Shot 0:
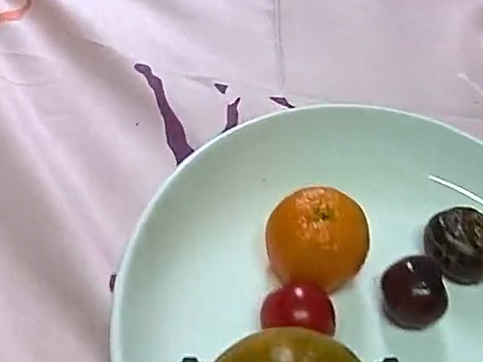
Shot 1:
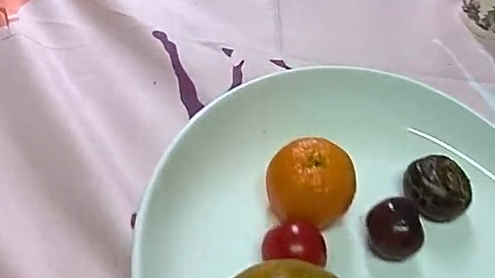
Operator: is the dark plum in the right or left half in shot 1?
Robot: Right.
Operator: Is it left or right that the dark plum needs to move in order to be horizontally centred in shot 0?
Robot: Left.
